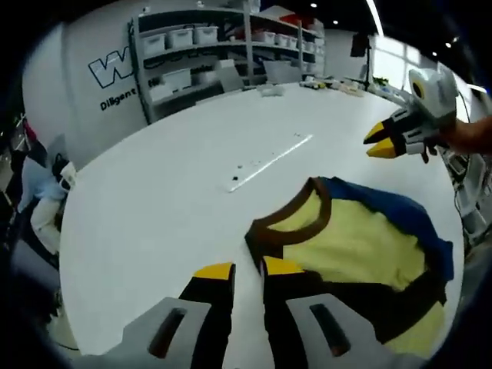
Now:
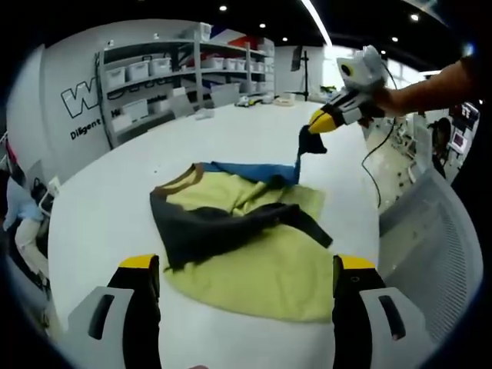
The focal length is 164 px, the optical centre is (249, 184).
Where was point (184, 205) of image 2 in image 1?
[325, 273]
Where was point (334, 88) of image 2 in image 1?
[386, 80]
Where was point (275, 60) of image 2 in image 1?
[325, 42]
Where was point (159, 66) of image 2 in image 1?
[204, 35]
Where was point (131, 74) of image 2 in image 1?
[173, 41]
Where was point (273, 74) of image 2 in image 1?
[323, 57]
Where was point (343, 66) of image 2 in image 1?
moved
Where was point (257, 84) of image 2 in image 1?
[307, 64]
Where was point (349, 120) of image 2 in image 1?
moved
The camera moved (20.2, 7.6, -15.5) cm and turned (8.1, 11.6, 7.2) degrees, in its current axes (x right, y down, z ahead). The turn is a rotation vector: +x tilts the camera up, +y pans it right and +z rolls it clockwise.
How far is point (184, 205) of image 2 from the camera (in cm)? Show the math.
Same point in image 1: (325, 273)
Lens distortion: too large to triangulate
Estimated depth ≈ 31.3 cm
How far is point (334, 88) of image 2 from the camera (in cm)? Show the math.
Same point in image 1: (386, 80)
Lens distortion: too large to triangulate
Estimated depth ≈ 318.5 cm
